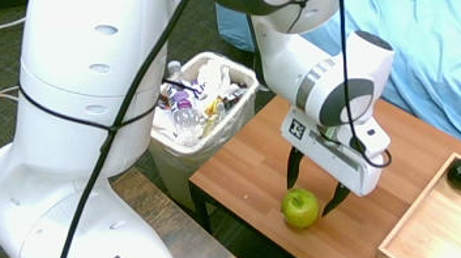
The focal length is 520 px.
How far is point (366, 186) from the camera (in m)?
0.86
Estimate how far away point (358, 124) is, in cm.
84.9
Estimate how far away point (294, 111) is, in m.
0.94
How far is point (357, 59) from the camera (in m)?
0.77
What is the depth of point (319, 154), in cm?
91.9
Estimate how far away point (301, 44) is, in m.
0.79
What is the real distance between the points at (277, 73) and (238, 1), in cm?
38.1
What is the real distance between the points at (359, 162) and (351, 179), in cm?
3.7
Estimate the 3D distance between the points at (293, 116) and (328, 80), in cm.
21.4
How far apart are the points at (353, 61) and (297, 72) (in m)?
0.09
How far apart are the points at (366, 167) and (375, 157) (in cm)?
2.5
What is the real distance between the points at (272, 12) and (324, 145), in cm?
38.8
